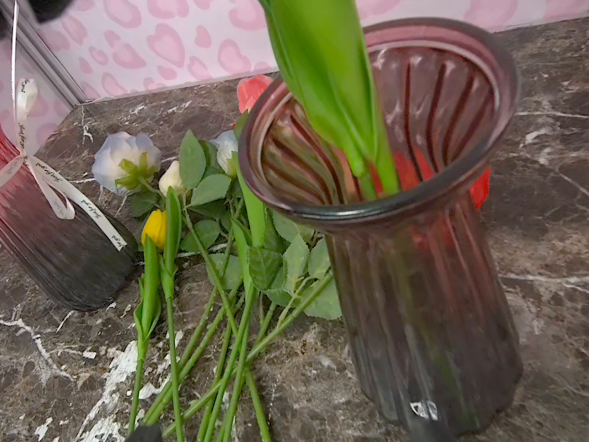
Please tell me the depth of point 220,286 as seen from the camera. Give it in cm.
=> 40.9 centimeters
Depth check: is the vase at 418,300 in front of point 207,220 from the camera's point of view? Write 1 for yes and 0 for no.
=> 1
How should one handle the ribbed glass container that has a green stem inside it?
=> Gently, keeping it upright
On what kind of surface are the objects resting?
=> A dark, marble-patterned surface
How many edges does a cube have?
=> Twelve edges
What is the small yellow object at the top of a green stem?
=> It is a yellow tulip bud, which appears to be artificial.
